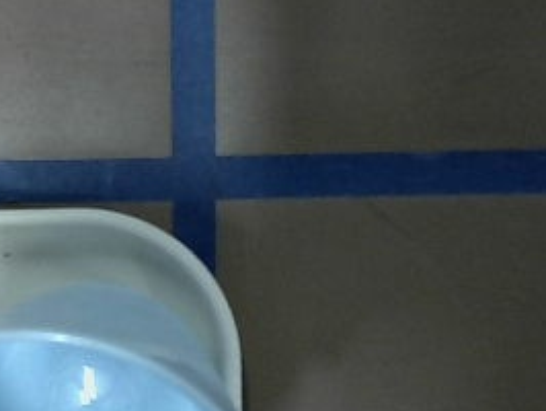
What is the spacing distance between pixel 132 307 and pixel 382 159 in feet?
0.210

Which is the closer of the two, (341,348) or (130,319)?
(130,319)

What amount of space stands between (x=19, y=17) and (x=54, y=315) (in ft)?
0.224

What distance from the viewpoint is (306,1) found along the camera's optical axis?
0.676 feet

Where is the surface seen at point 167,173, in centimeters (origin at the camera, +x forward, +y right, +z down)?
(20.9, -2.3, -0.7)

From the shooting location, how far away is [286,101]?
20.9cm

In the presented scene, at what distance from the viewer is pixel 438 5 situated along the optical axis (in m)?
0.208

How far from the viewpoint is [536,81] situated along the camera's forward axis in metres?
0.213

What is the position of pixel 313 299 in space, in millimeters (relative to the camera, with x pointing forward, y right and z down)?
(215, 9, 21)

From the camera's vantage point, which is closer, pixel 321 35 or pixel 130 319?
pixel 130 319

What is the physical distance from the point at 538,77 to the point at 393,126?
33 millimetres

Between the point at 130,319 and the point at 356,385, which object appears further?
the point at 356,385

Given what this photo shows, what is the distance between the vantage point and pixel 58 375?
0.682 ft

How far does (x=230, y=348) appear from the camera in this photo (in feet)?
0.670

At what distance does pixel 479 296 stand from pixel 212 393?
3.02 inches

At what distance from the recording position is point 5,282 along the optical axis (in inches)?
8.18

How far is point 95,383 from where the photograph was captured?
0.684 feet

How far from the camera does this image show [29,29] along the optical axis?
0.202 meters

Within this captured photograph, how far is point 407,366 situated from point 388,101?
2.36 inches

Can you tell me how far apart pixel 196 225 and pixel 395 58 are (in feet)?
0.186

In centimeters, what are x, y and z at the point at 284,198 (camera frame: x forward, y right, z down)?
(21.2, 0.2, -0.2)
